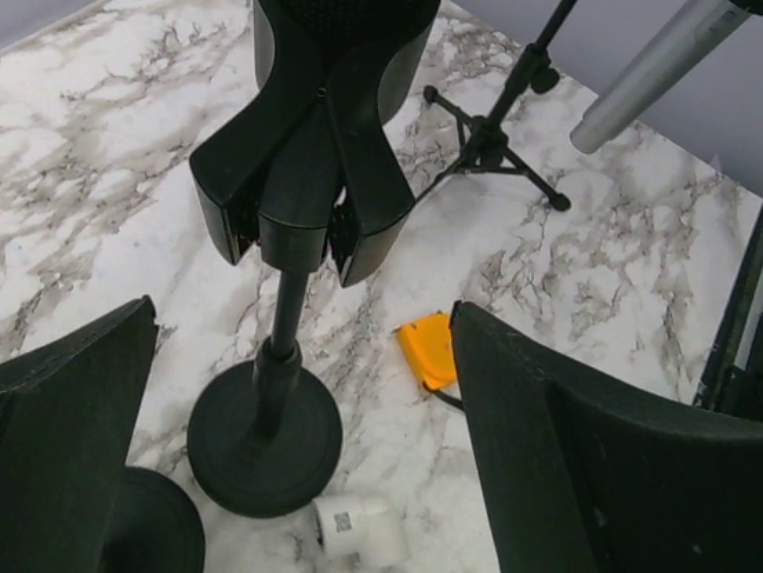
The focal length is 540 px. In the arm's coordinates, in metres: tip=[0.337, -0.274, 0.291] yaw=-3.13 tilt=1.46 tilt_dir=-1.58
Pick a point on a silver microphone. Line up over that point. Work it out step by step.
Silver microphone: at (709, 17)
Going straight down, the gripper lands at: (302, 316)
Error right in the picture: about 0.244 m
Error up in the picture: about 0.224 m
Picture right, in the arm's axes = (cos(yaw), sin(yaw)) = (cos(-3.13), sin(-3.13)) = (-1.000, -0.012)
Picture up, in the arm's axes = (-sin(yaw), cos(yaw)) = (0.012, -1.000)
Move = error right * picture right + error up * picture up = 0.244 * (-1.000, -0.012) + 0.224 * (0.012, -1.000) = (-0.241, -0.227) m
New position = tip + move = (0.337, -0.274) + (-0.241, -0.227) = (0.096, -0.501) m
Distance to move = sqrt((-0.241)^2 + (-0.227)^2) = 0.331 m
Lined up before moving (within 0.02 m)? 0.331 >= 0.02, so no
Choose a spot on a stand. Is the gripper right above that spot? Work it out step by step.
Stand: at (264, 459)
Going straight down, the gripper lands at: (302, 316)
Error right in the picture: about 0.005 m (measured parallel to the ground, though from here the point appears left of the landing spot)
Error up in the picture: about 0.016 m (measured parallel to the ground, though from here the point appears below the landing spot)
Picture right, in the arm's axes = (cos(yaw), sin(yaw)) = (cos(-3.13), sin(-3.13)) = (-1.000, -0.012)
Picture up, in the arm's axes = (-sin(yaw), cos(yaw)) = (0.012, -1.000)
Move = error right * picture right + error up * picture up = 0.005 * (-1.000, -0.012) + 0.016 * (0.012, -1.000) = (-0.005, -0.016) m
New position = tip + move = (0.337, -0.274) + (-0.005, -0.016) = (0.332, -0.290) m
Distance to move = sqrt((-0.005)^2 + (-0.016)^2) = 0.017 m
Lined up (within 0.02 m)? 0.017 < 0.02, so yes
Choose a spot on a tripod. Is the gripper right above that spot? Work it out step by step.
Tripod: at (484, 148)
Going straight down, the gripper lands at: (302, 316)
Error right in the picture: about 0.188 m
Error up in the picture: about 0.281 m
Picture right, in the arm's axes = (cos(yaw), sin(yaw)) = (cos(-3.13), sin(-3.13)) = (-1.000, -0.012)
Picture up, in the arm's axes = (-sin(yaw), cos(yaw)) = (0.012, -1.000)
Move = error right * picture right + error up * picture up = 0.188 * (-1.000, -0.012) + 0.281 * (0.012, -1.000) = (-0.185, -0.283) m
New position = tip + move = (0.337, -0.274) + (-0.185, -0.283) = (0.152, -0.557) m
Distance to move = sqrt((-0.185)^2 + (-0.283)^2) = 0.338 m
Lined up (within 0.02 m)? 0.338 >= 0.02, so no
